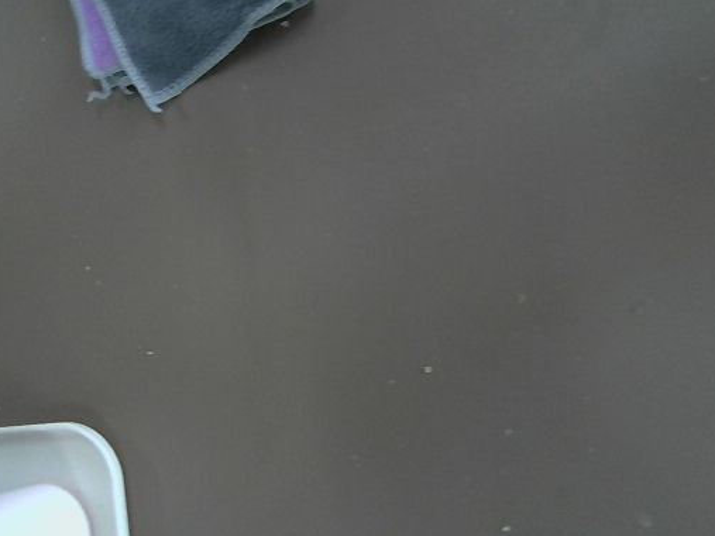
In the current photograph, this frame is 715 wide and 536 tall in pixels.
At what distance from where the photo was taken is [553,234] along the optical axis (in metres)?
0.298

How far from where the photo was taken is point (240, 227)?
1.105 feet

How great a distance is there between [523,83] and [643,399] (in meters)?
0.150

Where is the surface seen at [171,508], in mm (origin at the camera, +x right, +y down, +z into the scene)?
(-101, 130, 350)

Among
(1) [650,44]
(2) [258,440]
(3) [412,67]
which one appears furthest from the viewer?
(2) [258,440]

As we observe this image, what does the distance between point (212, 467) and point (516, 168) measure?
217 millimetres

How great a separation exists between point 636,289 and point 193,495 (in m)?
0.245

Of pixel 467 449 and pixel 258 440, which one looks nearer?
pixel 467 449

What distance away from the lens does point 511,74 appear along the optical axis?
30.2 centimetres

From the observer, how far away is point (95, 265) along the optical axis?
360 mm

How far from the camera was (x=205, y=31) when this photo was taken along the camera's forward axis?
32.6 cm

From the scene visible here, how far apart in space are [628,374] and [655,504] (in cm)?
5.8

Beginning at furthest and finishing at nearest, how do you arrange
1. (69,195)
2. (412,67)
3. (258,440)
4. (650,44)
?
(69,195)
(258,440)
(412,67)
(650,44)

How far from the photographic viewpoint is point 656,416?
0.289m

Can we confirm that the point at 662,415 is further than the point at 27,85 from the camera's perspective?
No

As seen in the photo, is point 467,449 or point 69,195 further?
point 69,195

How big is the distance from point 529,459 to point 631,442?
0.044 metres

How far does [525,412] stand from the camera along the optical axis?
303 mm

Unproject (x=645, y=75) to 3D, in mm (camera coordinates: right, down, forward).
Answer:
(125, -84, 288)

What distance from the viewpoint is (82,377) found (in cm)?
36.3

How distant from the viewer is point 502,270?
0.304 meters

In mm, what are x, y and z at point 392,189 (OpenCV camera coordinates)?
(17, -38, 316)

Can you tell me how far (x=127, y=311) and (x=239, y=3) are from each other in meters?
0.172
